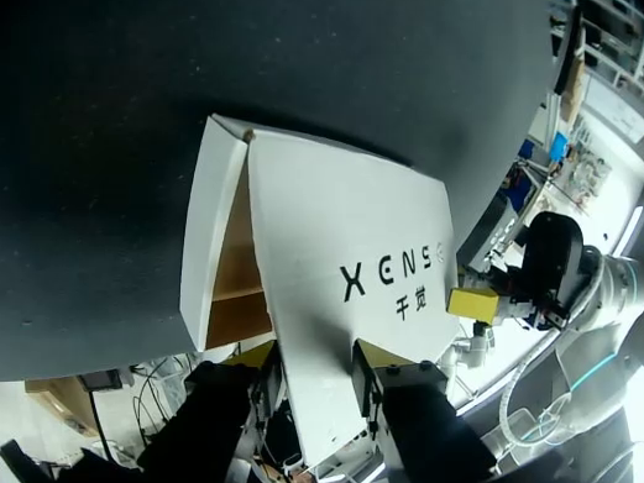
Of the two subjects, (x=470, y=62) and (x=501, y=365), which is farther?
(x=501, y=365)

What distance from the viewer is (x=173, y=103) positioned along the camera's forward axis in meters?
0.09

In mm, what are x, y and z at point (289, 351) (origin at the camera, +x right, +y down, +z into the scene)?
(-13, 45, 99)

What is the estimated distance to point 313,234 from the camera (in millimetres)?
111

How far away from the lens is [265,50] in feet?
0.32

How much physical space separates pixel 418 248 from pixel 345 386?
11.5 cm

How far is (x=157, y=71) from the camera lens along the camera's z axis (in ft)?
0.24

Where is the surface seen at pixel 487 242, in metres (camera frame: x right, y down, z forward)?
(0.754, -0.002, 1.015)

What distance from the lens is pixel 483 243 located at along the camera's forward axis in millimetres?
972

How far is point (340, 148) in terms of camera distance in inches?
5.10

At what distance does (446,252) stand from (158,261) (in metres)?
0.25

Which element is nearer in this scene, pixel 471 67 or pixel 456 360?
pixel 471 67

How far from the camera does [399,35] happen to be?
5.05 inches

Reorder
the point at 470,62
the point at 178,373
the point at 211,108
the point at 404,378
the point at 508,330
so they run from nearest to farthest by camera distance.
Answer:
the point at 404,378
the point at 211,108
the point at 470,62
the point at 178,373
the point at 508,330

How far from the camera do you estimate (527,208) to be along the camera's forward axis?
299.6 cm

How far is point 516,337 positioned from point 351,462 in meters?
3.78

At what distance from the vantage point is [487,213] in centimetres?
93.3

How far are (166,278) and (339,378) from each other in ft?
0.40

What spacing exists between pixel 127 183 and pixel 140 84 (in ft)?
0.15

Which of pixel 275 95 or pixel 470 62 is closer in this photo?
pixel 275 95

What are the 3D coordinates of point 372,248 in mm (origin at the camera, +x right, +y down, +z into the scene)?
(28, 4, 144)

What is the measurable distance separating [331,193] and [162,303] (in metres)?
0.14

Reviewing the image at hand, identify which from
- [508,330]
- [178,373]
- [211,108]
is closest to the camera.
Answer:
[211,108]
